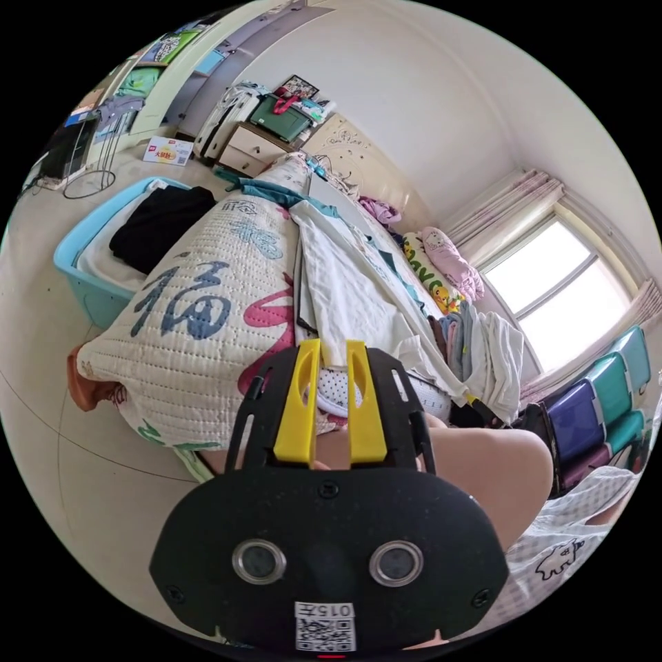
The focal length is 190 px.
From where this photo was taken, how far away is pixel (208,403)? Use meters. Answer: Estimated at 0.13 m.
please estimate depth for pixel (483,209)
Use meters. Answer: Somewhere near 1.65 m.
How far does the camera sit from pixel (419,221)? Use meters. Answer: 2.13 m or so.
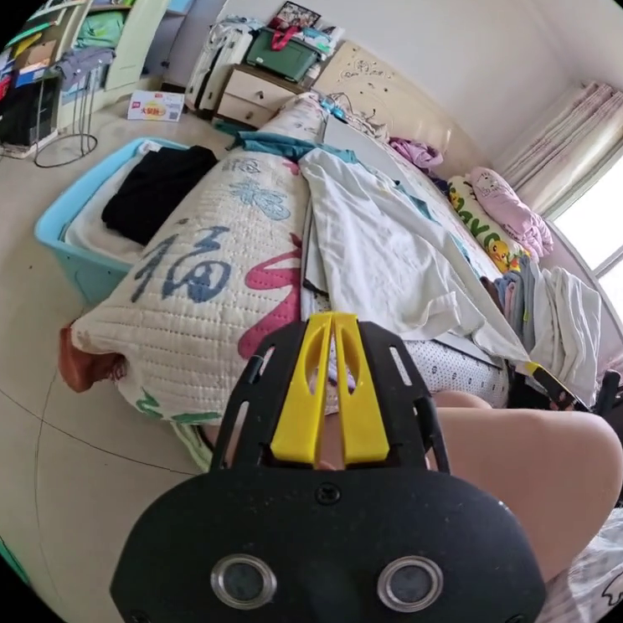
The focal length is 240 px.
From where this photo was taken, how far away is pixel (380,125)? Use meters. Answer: Estimated at 1.41 m.
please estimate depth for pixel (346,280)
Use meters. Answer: Somewhere near 0.24 m.
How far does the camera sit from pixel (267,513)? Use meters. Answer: 0.04 m or so.
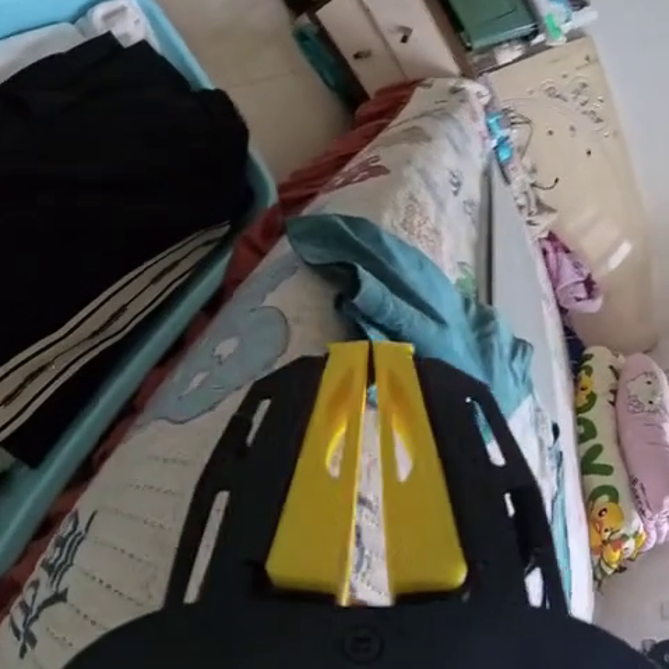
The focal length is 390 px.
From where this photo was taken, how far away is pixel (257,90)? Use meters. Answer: Estimated at 0.97 m.
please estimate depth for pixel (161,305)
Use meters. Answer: Somewhere near 0.32 m.
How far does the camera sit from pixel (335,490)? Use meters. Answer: 0.08 m or so.
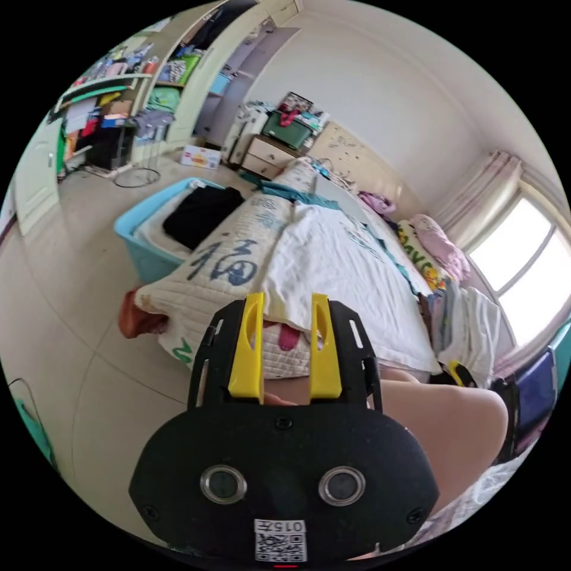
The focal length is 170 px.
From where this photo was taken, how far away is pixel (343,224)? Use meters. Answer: Estimated at 0.54 m.
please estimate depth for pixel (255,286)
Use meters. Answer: Somewhere near 0.21 m.
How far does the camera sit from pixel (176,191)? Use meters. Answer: 0.58 m or so.
